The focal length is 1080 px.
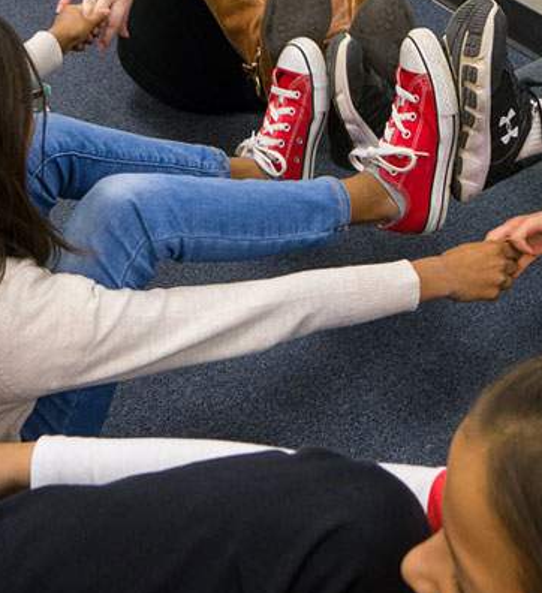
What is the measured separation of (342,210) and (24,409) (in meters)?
0.47

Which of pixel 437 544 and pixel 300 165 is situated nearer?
pixel 437 544

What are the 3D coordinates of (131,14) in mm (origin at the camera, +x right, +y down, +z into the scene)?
(-282, -568, 2152)

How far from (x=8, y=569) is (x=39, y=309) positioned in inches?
10.5

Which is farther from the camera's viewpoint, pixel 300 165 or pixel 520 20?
pixel 520 20

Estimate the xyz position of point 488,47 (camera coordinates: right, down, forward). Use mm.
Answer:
(290, -332, 1398)

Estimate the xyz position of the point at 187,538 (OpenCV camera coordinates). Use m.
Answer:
(-0.06, 0.18, 0.82)

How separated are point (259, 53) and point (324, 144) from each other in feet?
1.47

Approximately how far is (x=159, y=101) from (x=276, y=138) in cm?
73

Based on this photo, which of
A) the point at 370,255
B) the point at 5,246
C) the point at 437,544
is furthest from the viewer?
the point at 370,255

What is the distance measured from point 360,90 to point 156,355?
681mm

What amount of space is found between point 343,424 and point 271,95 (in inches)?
20.0

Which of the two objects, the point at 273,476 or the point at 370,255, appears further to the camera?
the point at 370,255

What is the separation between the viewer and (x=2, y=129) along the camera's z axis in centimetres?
103

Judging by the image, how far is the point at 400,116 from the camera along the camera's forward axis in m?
1.47

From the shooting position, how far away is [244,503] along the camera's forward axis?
0.83 meters

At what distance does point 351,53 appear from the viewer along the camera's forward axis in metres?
1.57

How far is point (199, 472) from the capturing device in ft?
2.83

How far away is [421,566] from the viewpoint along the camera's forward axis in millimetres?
674

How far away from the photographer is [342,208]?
1.37 m

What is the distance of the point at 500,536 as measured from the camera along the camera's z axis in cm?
59

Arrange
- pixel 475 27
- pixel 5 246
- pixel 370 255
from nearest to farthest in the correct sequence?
pixel 5 246, pixel 475 27, pixel 370 255

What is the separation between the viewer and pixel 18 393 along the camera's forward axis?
1.06 meters
